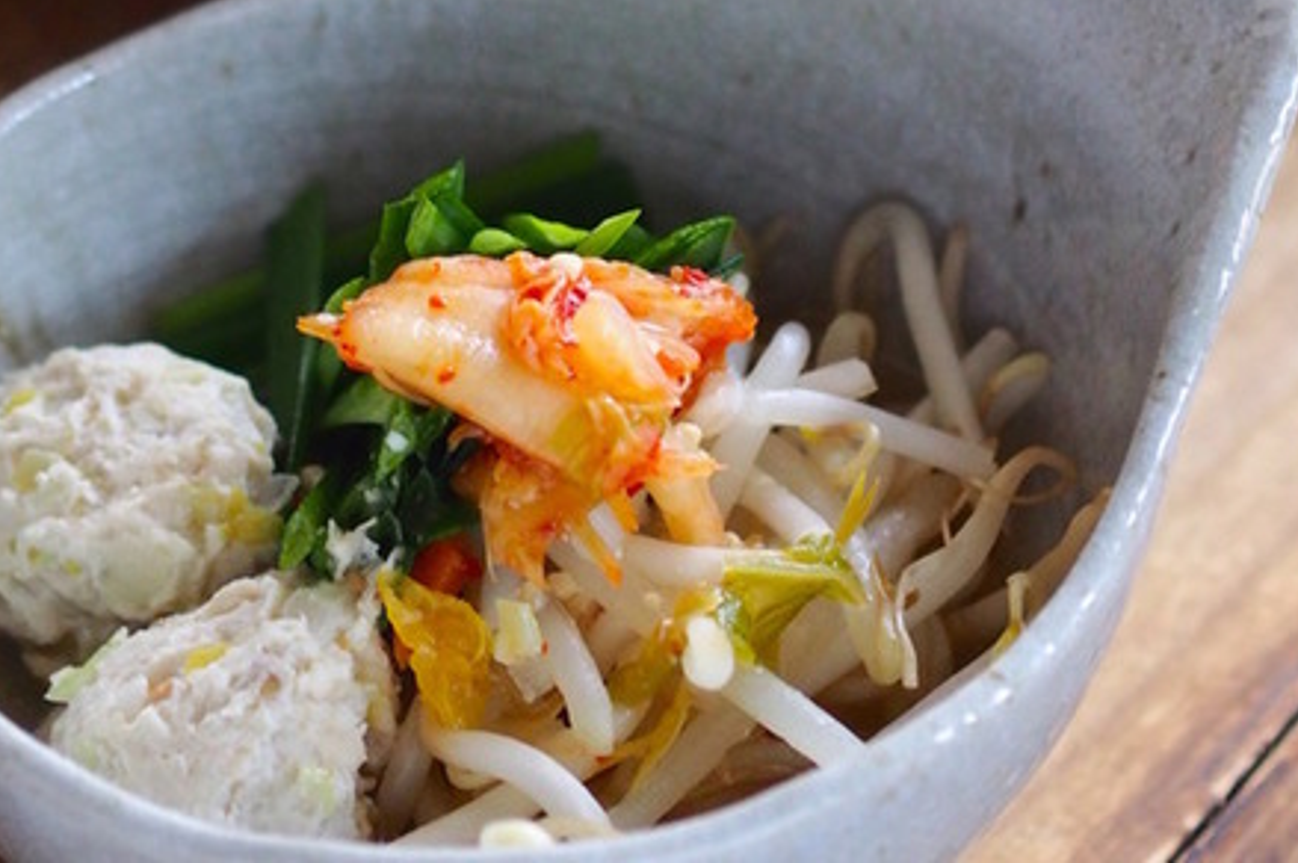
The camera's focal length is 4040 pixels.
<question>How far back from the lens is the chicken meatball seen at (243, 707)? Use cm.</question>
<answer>38.1 cm</answer>
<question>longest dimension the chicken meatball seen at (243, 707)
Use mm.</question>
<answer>33 mm</answer>
